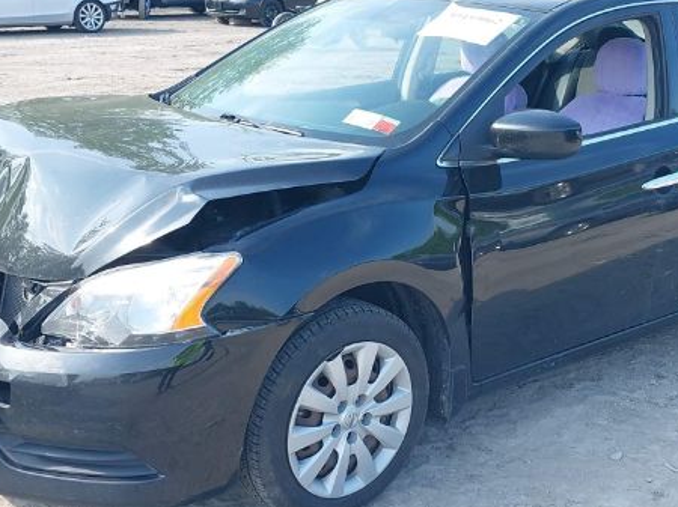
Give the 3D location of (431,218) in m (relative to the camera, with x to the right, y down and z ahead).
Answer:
(0.32, -0.12, 3.68)

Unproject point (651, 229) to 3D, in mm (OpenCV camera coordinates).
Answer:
(1300, -101, 4385)

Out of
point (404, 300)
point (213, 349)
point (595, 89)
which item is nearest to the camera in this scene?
point (213, 349)

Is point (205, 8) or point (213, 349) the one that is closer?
point (213, 349)

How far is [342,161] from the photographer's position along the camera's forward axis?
3.59 m

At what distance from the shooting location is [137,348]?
313cm

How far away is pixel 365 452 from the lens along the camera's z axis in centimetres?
363

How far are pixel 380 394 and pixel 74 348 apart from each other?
1048 millimetres

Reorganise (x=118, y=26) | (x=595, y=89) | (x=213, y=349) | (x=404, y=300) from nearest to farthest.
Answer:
(x=213, y=349) → (x=404, y=300) → (x=595, y=89) → (x=118, y=26)

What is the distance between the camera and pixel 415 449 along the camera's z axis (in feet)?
13.6

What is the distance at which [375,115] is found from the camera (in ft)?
13.3

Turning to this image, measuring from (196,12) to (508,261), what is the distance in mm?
25282

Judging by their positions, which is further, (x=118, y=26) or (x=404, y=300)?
(x=118, y=26)

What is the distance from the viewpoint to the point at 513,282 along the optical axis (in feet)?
12.9

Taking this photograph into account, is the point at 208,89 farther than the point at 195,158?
Yes

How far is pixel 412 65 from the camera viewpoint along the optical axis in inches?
169

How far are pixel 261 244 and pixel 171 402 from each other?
55cm

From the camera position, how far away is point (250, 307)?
322 centimetres

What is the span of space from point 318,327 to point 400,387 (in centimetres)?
45

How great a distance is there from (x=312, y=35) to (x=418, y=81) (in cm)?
89

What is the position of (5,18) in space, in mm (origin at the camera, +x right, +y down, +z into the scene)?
(-6230, -4395, 20437)

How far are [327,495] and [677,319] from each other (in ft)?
6.55

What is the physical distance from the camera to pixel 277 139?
3955 mm
